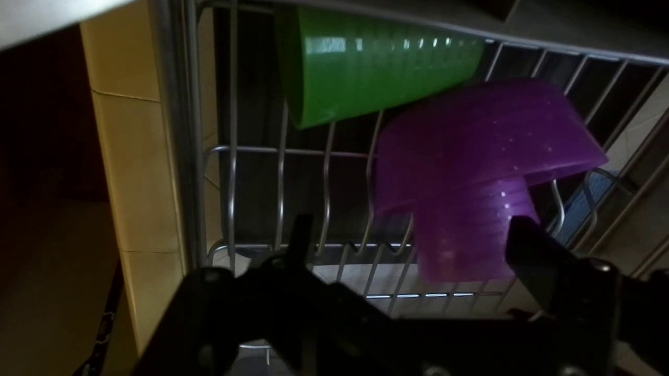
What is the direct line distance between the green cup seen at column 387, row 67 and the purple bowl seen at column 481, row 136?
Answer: About 2.1 inches.
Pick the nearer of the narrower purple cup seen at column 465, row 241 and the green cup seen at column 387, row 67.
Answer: The green cup.
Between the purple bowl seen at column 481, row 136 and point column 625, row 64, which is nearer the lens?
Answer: The purple bowl seen at column 481, row 136.
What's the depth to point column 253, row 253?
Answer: About 12.2 inches.
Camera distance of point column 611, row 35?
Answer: About 5.3 inches.
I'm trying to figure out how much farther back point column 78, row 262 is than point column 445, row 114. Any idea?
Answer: About 31.0 inches.
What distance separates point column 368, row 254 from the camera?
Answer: About 13.1 inches.
